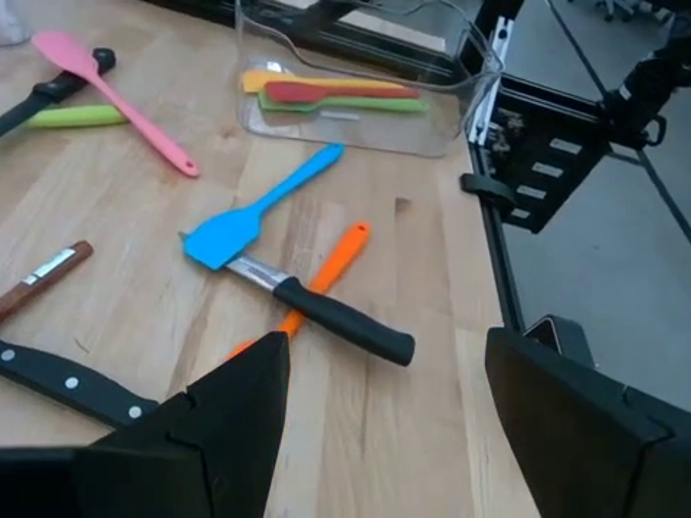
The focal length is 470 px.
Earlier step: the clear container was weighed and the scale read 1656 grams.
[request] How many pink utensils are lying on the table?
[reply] One
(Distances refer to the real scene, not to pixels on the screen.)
[request] Please determine how far apart pixel 585,475 and pixel 307,291 are.
[reply] 10 inches.
[request] Assess if pixel 585,475 is at a larger distance from the camera than pixel 307,291. Yes or no?
[reply] No.
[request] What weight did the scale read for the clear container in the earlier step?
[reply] 1656 grams
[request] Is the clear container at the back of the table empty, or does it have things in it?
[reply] It has things in it
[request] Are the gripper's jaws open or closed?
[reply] The gripper's jaws are open.
[request] For the log: distance between pixel 390,107 and the orange spatula at 336,262?
[reply] 10 inches.
